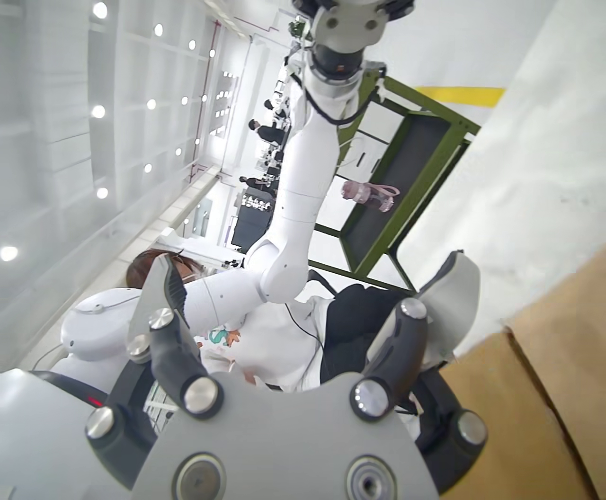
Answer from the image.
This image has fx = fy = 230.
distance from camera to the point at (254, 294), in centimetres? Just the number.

40.6

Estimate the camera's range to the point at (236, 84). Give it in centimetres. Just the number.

609.4

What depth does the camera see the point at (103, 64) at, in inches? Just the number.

139.8

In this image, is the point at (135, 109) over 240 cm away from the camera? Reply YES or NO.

YES

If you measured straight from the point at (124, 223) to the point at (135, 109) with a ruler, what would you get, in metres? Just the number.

2.391

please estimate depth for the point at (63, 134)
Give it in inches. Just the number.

132.5

